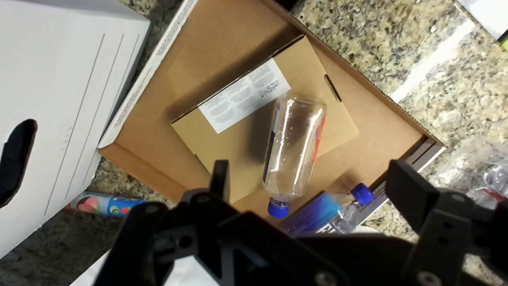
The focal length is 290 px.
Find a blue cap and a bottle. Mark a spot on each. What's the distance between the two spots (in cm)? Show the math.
Blue cap: pixel (362, 194), depth ≈ 43.7 cm
Bottle: pixel (300, 110), depth ≈ 35.4 cm
Gap across the image ≈ 15.7 cm
Depth gap = 43.7 - 35.4 = 8.3 cm
Distance = √(gap across the image² + depth gap²) = √(15.7² + 8.3²) = 17.8 cm
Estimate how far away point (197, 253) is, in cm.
11.6
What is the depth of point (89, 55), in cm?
30.3
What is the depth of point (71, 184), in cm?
42.7
